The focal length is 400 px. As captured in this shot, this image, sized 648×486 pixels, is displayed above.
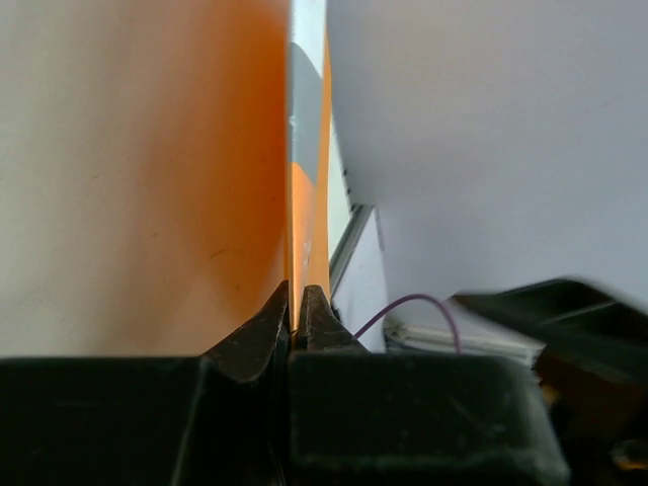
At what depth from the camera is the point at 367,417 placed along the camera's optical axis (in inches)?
1.21

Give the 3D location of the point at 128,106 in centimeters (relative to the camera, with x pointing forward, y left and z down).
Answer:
(19.2, 9.2, -6.8)

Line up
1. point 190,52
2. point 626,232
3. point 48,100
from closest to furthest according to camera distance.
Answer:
1. point 48,100
2. point 190,52
3. point 626,232

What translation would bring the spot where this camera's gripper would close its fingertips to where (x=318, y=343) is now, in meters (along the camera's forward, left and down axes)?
(-0.062, -0.006, 0.005)

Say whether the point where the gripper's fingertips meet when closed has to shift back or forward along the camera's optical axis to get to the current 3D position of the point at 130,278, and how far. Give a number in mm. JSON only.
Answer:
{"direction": "forward", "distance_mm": 52}

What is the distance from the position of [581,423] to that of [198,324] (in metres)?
0.22

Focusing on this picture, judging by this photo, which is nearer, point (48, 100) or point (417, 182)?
point (48, 100)

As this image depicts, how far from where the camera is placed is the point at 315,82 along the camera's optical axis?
139mm

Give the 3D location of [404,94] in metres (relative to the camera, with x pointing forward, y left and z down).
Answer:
(0.459, -0.102, -0.177)

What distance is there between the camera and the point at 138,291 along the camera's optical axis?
8.15 inches

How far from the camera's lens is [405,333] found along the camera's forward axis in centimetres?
74.8

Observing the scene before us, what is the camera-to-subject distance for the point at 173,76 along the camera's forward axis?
21.7 cm

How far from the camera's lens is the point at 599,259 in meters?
0.53

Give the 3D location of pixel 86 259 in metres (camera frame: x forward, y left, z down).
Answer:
(0.178, 0.104, 0.006)

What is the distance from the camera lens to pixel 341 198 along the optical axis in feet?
1.55

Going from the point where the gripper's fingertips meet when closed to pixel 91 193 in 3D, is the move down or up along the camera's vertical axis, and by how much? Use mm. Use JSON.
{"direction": "up", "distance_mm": 41}

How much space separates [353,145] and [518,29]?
0.22 meters

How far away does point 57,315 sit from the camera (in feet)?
0.55

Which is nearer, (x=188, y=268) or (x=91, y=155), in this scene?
(x=91, y=155)

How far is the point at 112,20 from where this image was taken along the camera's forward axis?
0.18m

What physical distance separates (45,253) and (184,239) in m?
0.08

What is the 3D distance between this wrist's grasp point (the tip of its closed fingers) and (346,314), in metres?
0.38

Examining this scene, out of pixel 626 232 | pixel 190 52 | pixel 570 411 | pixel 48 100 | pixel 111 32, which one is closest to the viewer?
pixel 48 100

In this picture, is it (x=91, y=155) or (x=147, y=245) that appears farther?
(x=147, y=245)

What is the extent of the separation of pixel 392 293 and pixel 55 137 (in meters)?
0.62

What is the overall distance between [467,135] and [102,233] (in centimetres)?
41.8
